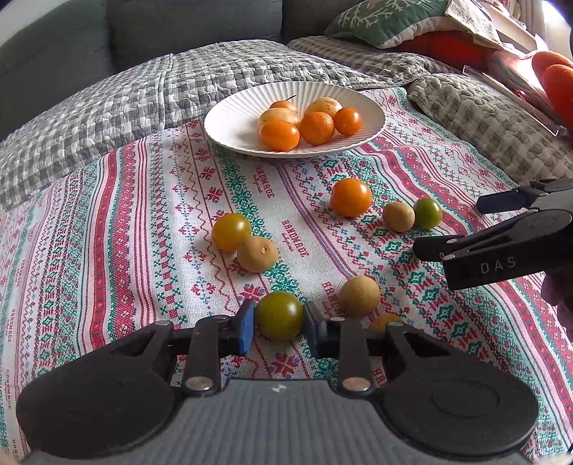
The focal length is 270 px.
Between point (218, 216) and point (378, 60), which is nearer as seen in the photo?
point (218, 216)

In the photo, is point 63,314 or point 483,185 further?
point 483,185

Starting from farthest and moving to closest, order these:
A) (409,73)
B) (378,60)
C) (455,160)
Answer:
(378,60)
(409,73)
(455,160)

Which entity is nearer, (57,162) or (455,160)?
(455,160)

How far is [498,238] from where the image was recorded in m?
0.11

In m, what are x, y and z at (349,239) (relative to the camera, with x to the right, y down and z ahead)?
(0.057, -0.005, 0.211)

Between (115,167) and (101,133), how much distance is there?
0.08 metres

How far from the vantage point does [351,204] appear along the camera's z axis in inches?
8.39

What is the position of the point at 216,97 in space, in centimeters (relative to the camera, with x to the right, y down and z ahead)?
(-9.5, -22.4, 35.3)

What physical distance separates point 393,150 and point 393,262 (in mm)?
144

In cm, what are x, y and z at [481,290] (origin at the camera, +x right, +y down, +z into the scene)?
(16.0, 3.6, 16.5)

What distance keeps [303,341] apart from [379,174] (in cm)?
18.5

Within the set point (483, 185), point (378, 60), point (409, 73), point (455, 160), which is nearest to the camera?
point (483, 185)

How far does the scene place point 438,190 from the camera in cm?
23.7

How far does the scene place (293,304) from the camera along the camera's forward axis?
145 millimetres

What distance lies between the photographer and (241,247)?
0.19 m

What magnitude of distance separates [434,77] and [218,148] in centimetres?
39.5

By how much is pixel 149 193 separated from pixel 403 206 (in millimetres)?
247

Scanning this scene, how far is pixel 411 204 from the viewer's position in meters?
0.23

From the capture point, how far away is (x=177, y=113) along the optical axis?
346 millimetres

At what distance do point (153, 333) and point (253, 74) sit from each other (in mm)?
416

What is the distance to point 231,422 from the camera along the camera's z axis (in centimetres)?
4.9

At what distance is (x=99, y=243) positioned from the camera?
215 millimetres
